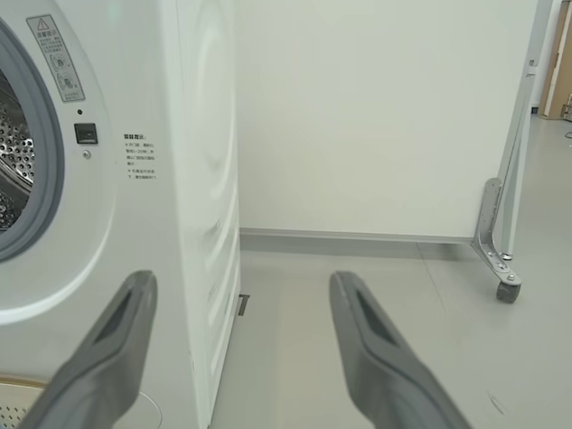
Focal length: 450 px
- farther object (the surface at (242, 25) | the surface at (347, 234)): surface at (347, 234)
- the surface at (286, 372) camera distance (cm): 77
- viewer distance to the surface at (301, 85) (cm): 100
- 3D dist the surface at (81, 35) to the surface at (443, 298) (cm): 89
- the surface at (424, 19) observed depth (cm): 96
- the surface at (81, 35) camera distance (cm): 39
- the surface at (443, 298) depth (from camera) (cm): 102
